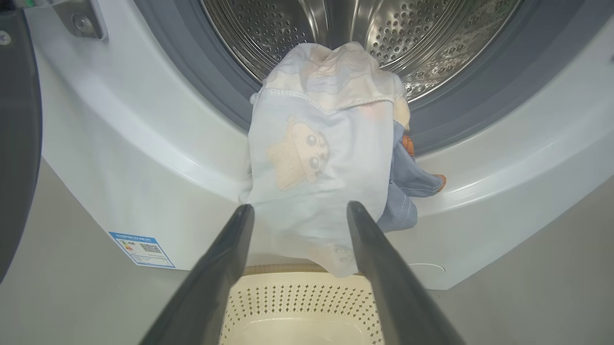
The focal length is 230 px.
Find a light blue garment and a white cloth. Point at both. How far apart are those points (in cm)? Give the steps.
Light blue garment: pixel (412, 183), depth ≈ 20.2 cm
White cloth: pixel (329, 102), depth ≈ 18.4 cm
Offset across the image ≈ 9.9 cm
Depth offset = 20.2 - 18.4 = 1.8 cm
Straight-line distance = √(offset across the image² + depth offset²) = √(9.9² + 1.8²) = 10.1 cm
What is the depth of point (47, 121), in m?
0.19
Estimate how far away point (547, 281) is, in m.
0.46
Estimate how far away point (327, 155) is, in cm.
16.9
